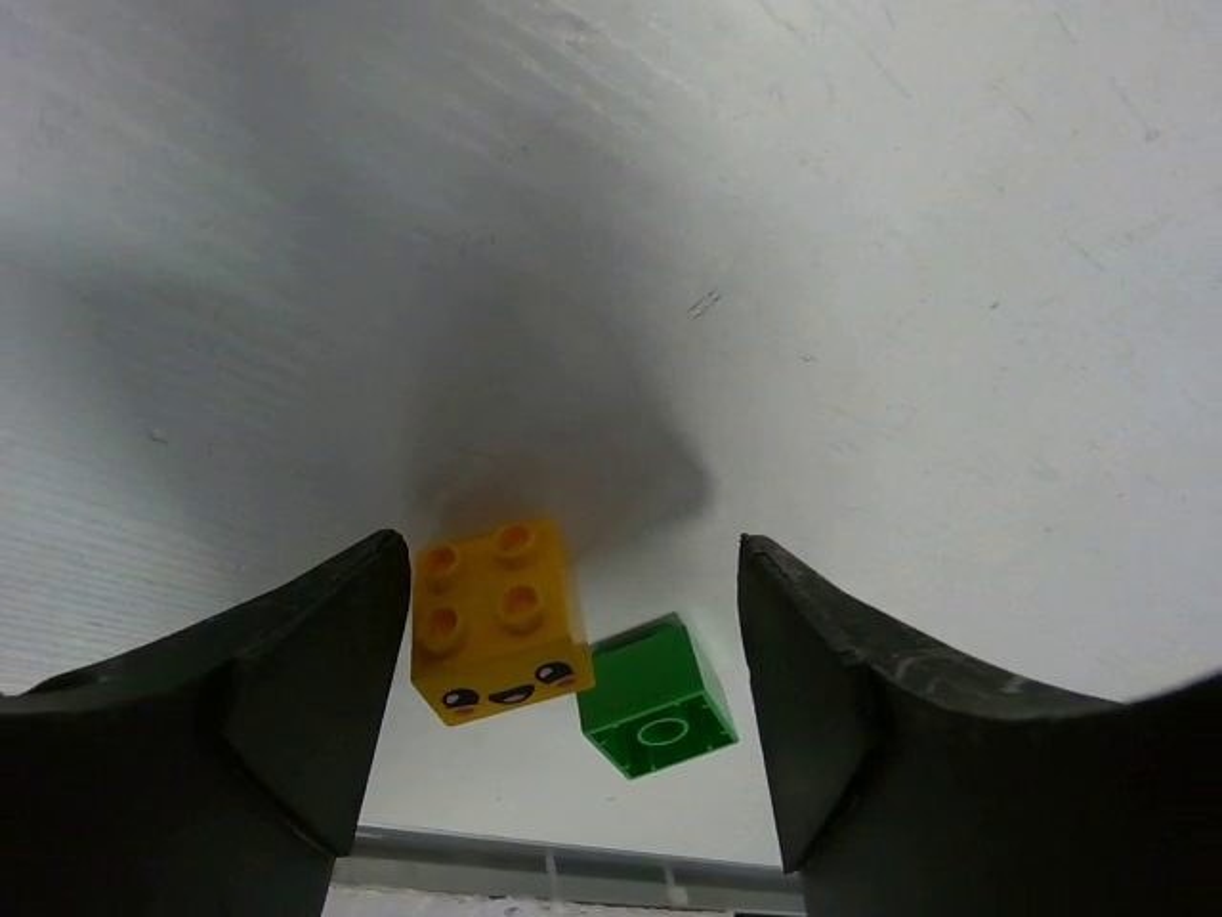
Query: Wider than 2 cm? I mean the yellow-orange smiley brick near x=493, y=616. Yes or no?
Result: yes
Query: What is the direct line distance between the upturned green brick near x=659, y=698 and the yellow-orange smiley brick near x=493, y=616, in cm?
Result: 5.4 cm
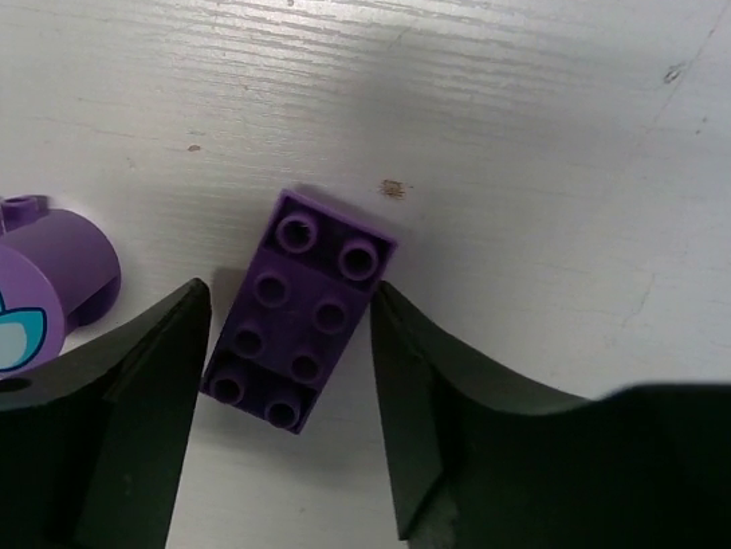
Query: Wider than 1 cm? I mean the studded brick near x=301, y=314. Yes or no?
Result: yes
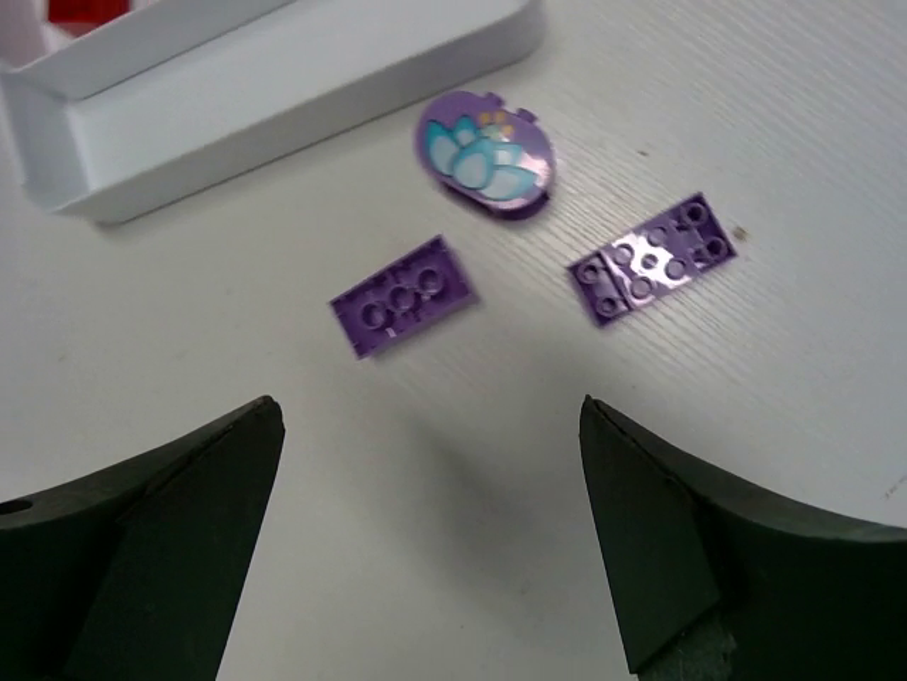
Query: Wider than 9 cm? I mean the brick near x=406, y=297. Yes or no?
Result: no
